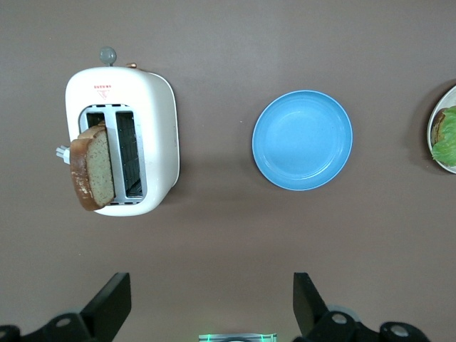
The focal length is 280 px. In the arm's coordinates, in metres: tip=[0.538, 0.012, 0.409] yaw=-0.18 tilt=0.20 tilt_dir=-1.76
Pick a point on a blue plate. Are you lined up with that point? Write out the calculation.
Blue plate: at (303, 133)
Spot straight below the gripper: (225, 147)
Error right in the picture ≈ 0.158 m
Error up in the picture ≈ 0.025 m
Picture right, in the arm's axes = (cos(yaw), sin(yaw)) = (cos(-0.18), sin(-0.18)) = (0.984, -0.179)
Picture up, in the arm's axes = (-sin(yaw), cos(yaw)) = (0.179, 0.984)
Move = error right × picture right + error up × picture up = 0.158 × (0.984, -0.179) + 0.025 × (0.179, 0.984) = (0.160, -0.004) m
New position = tip + move = (0.538, 0.012) + (0.160, -0.004) = (0.698, 0.008) m
Length of the move = √(0.160² + (-0.004)²) = 0.160 m
Lined up (within 0.02 m)? 0.160 ≥ 0.02, so no
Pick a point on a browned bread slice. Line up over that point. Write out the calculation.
Browned bread slice: at (89, 149)
Spot straight below the gripper: (225, 147)
Error right in the picture ≈ -0.166 m
Error up in the picture ≈ 0.042 m
Picture right, in the arm's axes = (cos(yaw), sin(yaw)) = (cos(-0.18), sin(-0.18)) = (0.984, -0.179)
Picture up, in the arm's axes = (-sin(yaw), cos(yaw)) = (0.179, 0.984)
Move = error right × picture right + error up × picture up = -0.166 × (0.984, -0.179) + 0.042 × (0.179, 0.984) = (-0.156, 0.071) m
New position = tip + move = (0.538, 0.012) + (-0.156, 0.071) = (0.382, 0.083) m
Length of the move = √((-0.156)² + 0.071²) = 0.171 m
Lined up before moving (within 0.02 m)? 0.171 ≥ 0.02, so no
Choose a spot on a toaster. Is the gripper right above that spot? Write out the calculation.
Toaster: at (132, 99)
Spot straight below the gripper: (225, 147)
Error right in the picture ≈ -0.124 m
Error up in the picture ≈ 0.101 m
Picture right, in the arm's axes = (cos(yaw), sin(yaw)) = (cos(-0.18), sin(-0.18)) = (0.984, -0.179)
Picture up, in the arm's axes = (-sin(yaw), cos(yaw)) = (0.179, 0.984)
Move = error right × picture right + error up × picture up = -0.124 × (0.984, -0.179) + 0.101 × (0.179, 0.984) = (-0.104, 0.122) m
New position = tip + move = (0.538, 0.012) + (-0.104, 0.122) = (0.434, 0.134) m
Length of the move = √((-0.104)² + 0.122²) = 0.160 m
Lined up (within 0.02 m)? 0.160 ≥ 0.02, so no
